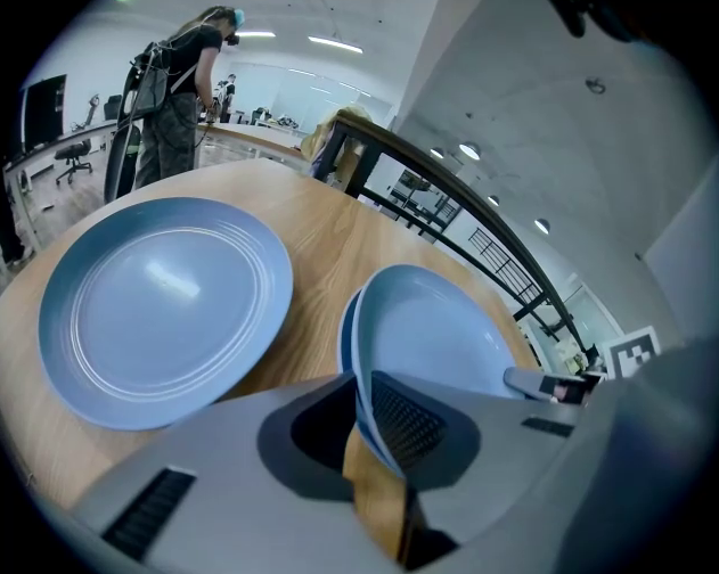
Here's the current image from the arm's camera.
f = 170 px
Give the depth of pixel (x=456, y=370) relative to the camera. Answer in inches. No need to be exact. Answer: 7 inches.
farther from camera: pixel (x=337, y=203) or pixel (x=350, y=188)? Answer: Pixel (x=350, y=188).
Identify whichever of pixel (x=421, y=165) and pixel (x=365, y=186) lies farther from the camera. Answer: Pixel (x=365, y=186).
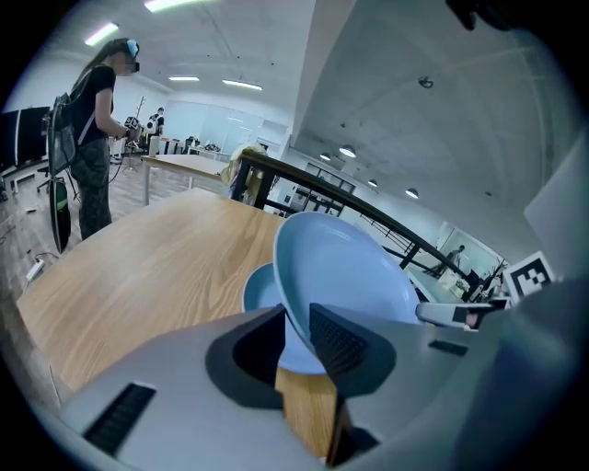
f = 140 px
Give the depth of pixel (x=256, y=198) relative to the camera. Answer in inches. No need to be exact. Answer: 31 inches.
farther from camera: pixel (x=389, y=150) or pixel (x=372, y=153)? Answer: Pixel (x=372, y=153).
Identify whichever of pixel (x=271, y=233) and pixel (x=254, y=120) lies farther from the camera. Answer: Pixel (x=254, y=120).
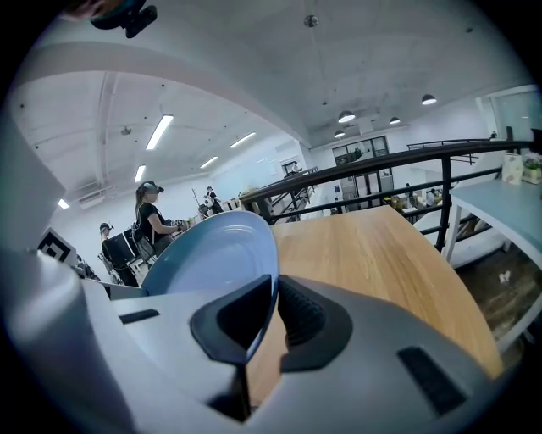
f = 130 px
Give the depth of pixel (x=272, y=116) relative to the camera. Answer in inches. No need to be exact. Answer: 76 inches.
farther from camera: pixel (x=183, y=263) or pixel (x=276, y=164)? Answer: Pixel (x=276, y=164).
Identify whichever of pixel (x=329, y=180) and pixel (x=242, y=130) lies farther from the camera. Answer: Pixel (x=242, y=130).
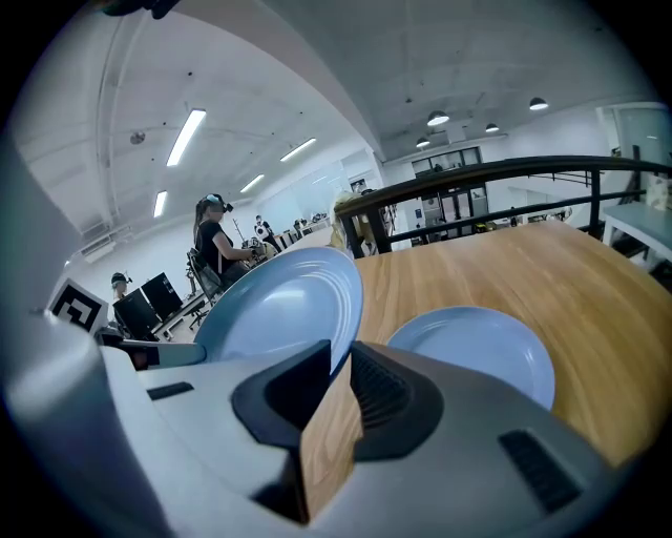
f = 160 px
Give the depth of pixel (x=332, y=271) relative to the camera. Answer in inches. No need to be exact. Answer: 7 inches.
farther from camera: pixel (x=474, y=251) or pixel (x=345, y=278)? Answer: Pixel (x=474, y=251).
Identify whichever of pixel (x=329, y=334) and pixel (x=229, y=160) lies farther from the camera. Answer: Pixel (x=229, y=160).
